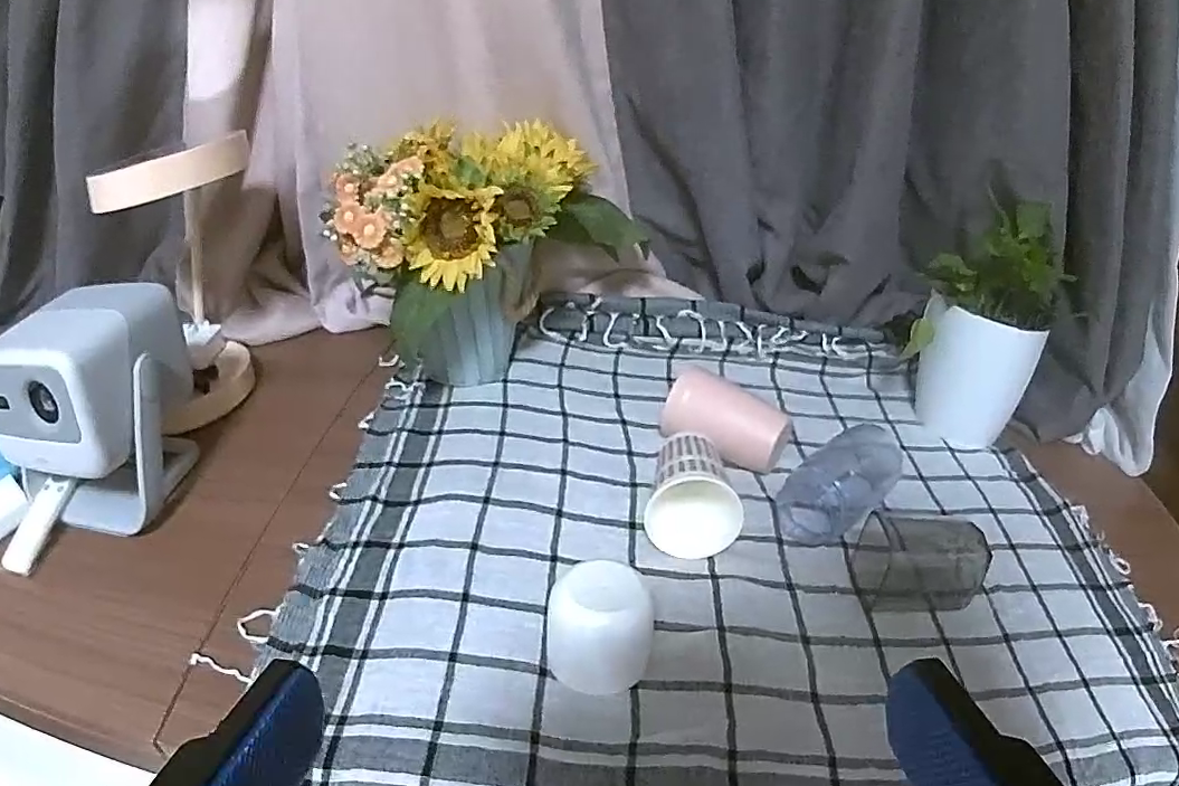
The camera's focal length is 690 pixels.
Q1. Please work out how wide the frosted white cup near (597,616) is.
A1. Roughly 6.2 centimeters

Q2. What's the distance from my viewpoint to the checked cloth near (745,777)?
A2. Roughly 35.8 centimeters

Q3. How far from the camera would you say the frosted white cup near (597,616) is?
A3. Roughly 38.0 centimeters

